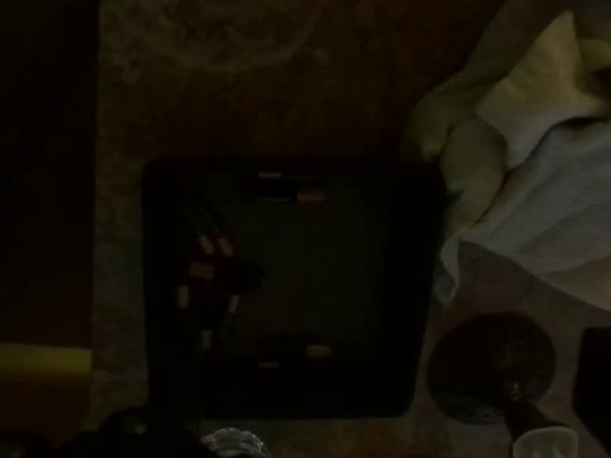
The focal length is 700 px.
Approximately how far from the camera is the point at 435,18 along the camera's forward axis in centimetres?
42.2

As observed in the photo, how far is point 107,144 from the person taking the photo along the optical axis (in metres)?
0.425

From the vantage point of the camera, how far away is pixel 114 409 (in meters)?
0.489

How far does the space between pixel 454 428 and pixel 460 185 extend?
216 millimetres

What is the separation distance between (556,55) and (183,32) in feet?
0.665

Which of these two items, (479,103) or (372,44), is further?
(372,44)

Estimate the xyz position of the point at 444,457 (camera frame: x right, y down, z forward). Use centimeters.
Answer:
(10.6, 17.6, 53.9)

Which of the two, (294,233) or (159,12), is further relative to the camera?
(294,233)

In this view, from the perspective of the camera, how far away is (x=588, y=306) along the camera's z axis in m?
0.506

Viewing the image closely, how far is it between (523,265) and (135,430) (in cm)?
40.2

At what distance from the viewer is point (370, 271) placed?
0.469 meters

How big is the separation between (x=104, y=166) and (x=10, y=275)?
1.996ft

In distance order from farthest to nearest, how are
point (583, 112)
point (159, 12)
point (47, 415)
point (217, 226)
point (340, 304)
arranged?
1. point (47, 415)
2. point (340, 304)
3. point (217, 226)
4. point (159, 12)
5. point (583, 112)

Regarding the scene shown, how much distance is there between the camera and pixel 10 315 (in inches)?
38.43

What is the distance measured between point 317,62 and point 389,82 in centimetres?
4.6

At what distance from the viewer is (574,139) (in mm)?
378

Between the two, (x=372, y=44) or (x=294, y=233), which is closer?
(x=372, y=44)

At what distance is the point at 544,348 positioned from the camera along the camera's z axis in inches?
20.03

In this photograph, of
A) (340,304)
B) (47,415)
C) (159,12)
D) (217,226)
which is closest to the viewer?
(159,12)

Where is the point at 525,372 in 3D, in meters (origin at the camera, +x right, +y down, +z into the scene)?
(0.156, 0.103, 0.507)

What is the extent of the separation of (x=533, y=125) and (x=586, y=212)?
0.108 meters

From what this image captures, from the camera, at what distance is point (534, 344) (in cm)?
50.5

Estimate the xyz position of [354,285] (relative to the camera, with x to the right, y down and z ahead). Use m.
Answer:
(0.032, 0.038, 0.471)
